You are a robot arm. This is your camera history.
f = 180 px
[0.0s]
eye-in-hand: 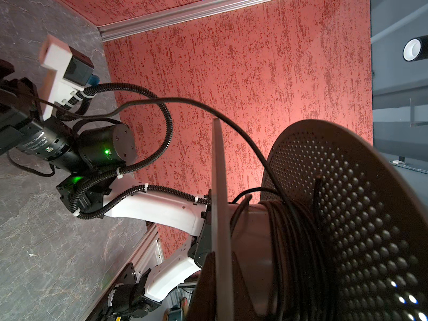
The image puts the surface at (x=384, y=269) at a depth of 3 inches.
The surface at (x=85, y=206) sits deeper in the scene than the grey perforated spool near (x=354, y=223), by 9 inches.
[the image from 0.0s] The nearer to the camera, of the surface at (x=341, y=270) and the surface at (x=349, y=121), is the surface at (x=341, y=270).
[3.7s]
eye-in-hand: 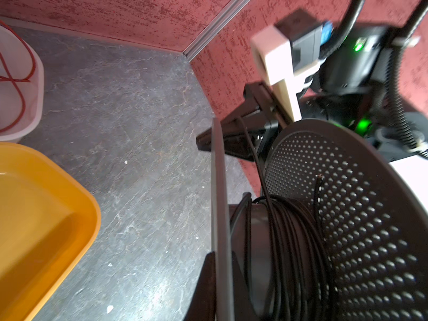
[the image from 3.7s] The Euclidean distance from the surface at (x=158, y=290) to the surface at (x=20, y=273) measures 8 inches.
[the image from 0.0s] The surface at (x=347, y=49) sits 25 inches from the camera.
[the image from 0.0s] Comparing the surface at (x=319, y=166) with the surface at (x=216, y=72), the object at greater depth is the surface at (x=216, y=72).
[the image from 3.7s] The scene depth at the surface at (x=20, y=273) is 9 inches.
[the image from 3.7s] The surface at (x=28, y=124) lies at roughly 10 inches from the camera.
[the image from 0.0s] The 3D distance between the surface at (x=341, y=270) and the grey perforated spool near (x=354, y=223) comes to 1 inch.
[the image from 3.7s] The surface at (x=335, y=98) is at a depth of 9 inches.
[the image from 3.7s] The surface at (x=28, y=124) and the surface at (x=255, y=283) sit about 13 inches from each other.
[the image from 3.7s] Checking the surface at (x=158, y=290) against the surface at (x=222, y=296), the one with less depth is the surface at (x=222, y=296).
